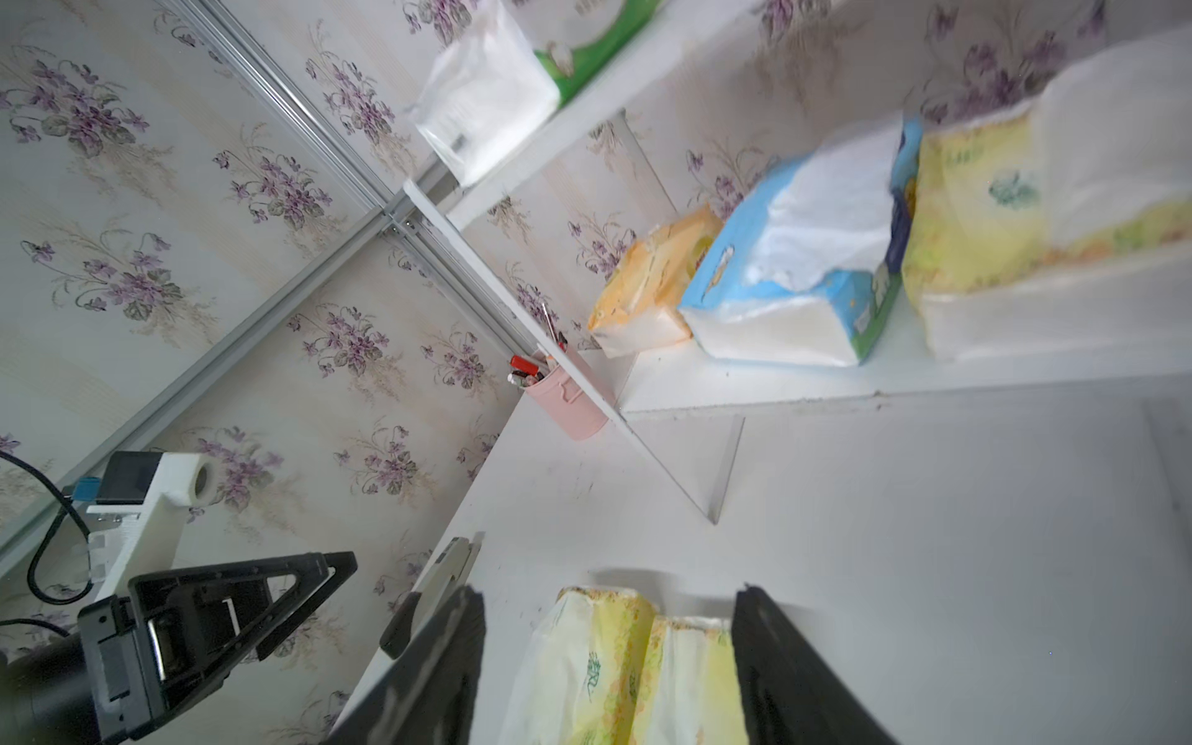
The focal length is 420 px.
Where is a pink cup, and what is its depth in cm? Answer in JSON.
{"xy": [556, 392], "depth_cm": 57.4}
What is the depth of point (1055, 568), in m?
0.244
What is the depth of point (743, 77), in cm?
43.2
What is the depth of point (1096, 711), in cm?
20.5
